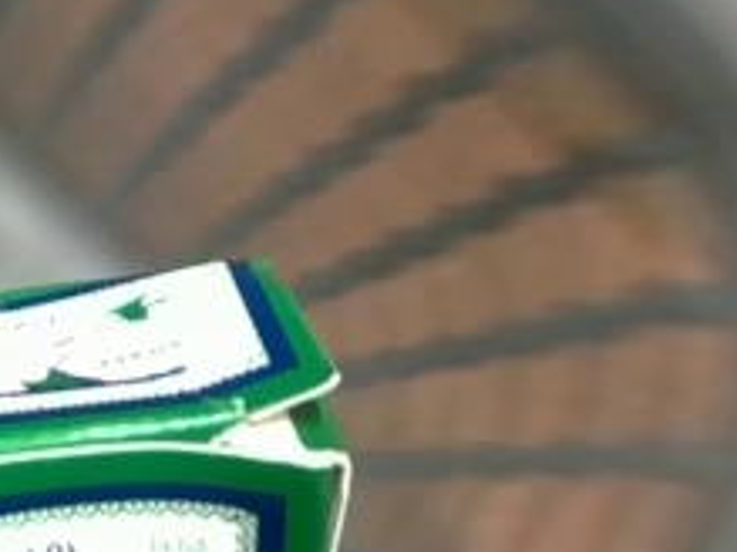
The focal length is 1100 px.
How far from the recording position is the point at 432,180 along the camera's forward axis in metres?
0.295

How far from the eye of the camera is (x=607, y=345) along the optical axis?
0.882 feet

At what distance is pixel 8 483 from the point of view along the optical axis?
0.204 feet

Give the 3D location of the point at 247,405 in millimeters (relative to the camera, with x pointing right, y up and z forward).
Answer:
(-8, -8, 68)

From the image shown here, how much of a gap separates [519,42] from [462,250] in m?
0.059

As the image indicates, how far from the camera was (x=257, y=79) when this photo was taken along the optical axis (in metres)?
0.306

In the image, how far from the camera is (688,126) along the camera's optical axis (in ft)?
0.814

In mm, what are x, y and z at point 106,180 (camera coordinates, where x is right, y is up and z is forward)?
(-93, 34, 378)

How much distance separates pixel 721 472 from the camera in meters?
0.233

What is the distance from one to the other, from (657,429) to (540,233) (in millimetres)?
53

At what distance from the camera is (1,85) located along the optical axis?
1.198 feet

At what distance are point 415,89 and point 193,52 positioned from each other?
68mm

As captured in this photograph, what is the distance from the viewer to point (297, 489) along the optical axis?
67 mm

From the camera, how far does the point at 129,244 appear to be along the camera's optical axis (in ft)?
1.295

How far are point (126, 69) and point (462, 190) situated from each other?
0.111 m

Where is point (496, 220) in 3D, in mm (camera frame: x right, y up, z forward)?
(29, 14, 285)
